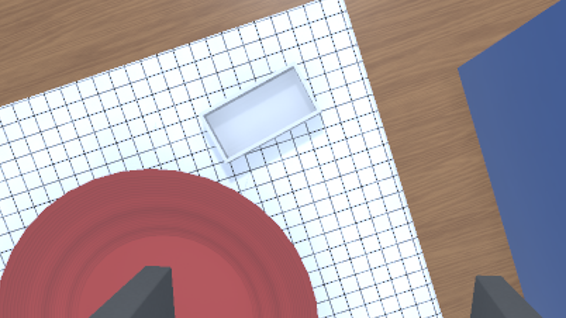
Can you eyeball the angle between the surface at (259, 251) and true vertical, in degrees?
71 degrees
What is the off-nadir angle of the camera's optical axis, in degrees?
5 degrees
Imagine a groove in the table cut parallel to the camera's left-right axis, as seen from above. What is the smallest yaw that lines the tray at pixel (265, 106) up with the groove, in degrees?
28 degrees
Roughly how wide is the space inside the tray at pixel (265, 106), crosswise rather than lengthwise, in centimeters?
3 centimetres
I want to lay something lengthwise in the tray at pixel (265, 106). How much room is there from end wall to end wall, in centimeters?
6 centimetres
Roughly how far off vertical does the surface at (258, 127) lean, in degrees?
90 degrees
